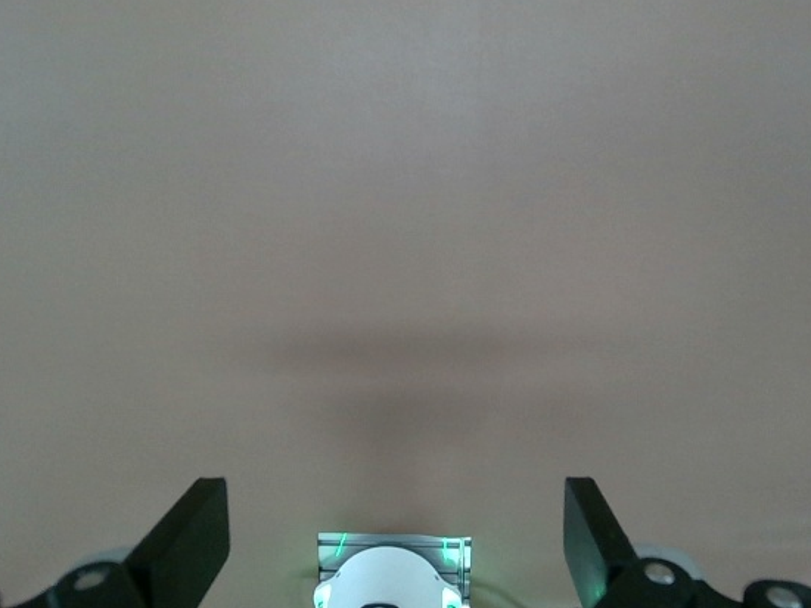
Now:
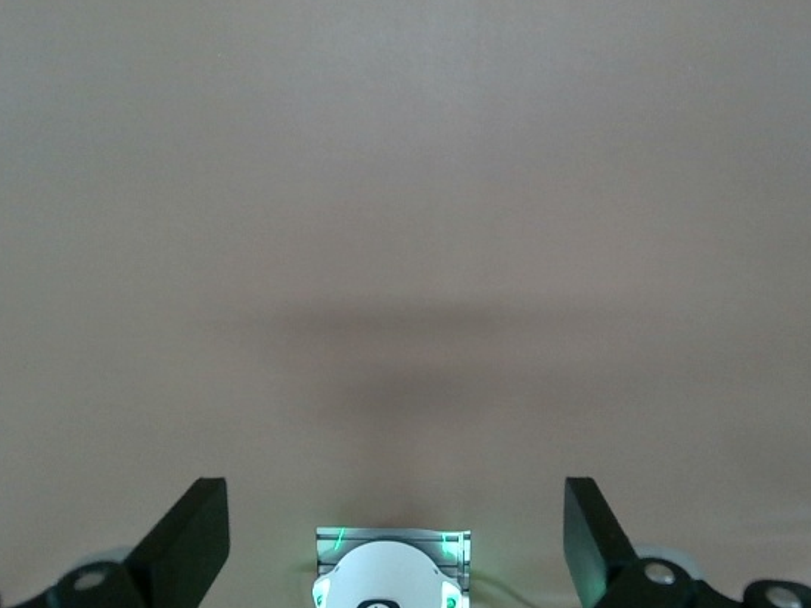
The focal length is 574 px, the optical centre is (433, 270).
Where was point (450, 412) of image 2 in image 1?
[451, 417]
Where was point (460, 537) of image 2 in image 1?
[461, 544]
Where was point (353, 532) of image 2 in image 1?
[354, 537]
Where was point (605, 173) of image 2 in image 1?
[603, 182]
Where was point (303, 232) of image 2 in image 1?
[308, 239]
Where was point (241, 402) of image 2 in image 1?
[245, 407]
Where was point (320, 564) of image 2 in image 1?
[321, 570]
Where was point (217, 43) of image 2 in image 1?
[228, 56]
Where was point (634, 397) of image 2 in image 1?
[633, 403]
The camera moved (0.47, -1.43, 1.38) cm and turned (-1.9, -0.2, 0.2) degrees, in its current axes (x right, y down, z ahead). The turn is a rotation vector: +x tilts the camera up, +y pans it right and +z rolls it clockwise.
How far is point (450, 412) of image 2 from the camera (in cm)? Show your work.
Match in image 1: (451, 417)
Lens distortion: small
With the camera's turn undone = (451, 417) rotated by (1.9, 0.2, -0.2) degrees = (453, 397)
Disparity in y = 397 - 412 = -15 px
Pixels from centre = 397 - 270 = 127 px
Depth = (focal length × move down - pixels from centre × move ahead) / disparity = (574 × (-1.43) - 127 × 1.38) / (-15) = (-820.82 - 175.26) / (-15) = -996.08 / (-15) = 66.4 cm
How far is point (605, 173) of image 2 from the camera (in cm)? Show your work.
Match in image 1: (603, 182)
Lens distortion: small
With the camera's turn undone = (603, 182) rotated by (1.9, 0.2, -0.2) degrees = (606, 162)
Disparity in y = 162 - 173 = -11 px
Pixels from centre = 162 - 270 = -108 px
Depth = (focal length × move down - pixels from centre × move ahead) / disparity = (574 × (-1.43) - (-108) × 1.38) / (-11) = (-820.82 - (-149.04)) / (-11) = -671.78 / (-11) = 61.1 cm
